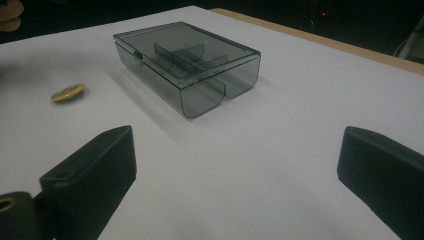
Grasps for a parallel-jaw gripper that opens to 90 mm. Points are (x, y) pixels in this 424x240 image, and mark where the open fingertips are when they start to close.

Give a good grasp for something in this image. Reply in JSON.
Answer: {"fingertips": [[39, 100], [98, 90]]}

